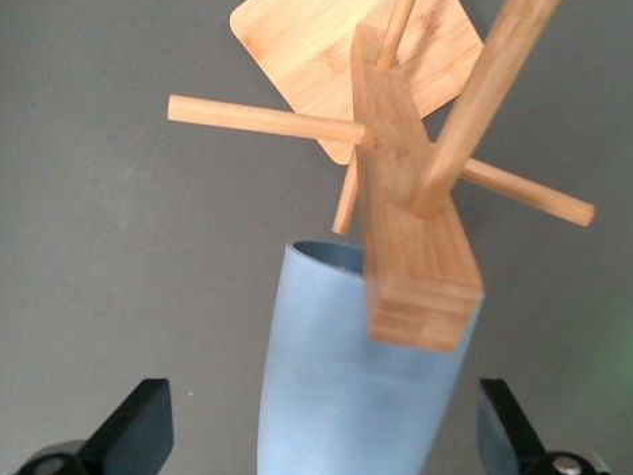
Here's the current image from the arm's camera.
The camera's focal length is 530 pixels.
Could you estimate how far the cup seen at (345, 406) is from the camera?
0.17 meters
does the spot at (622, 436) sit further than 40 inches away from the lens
Nope
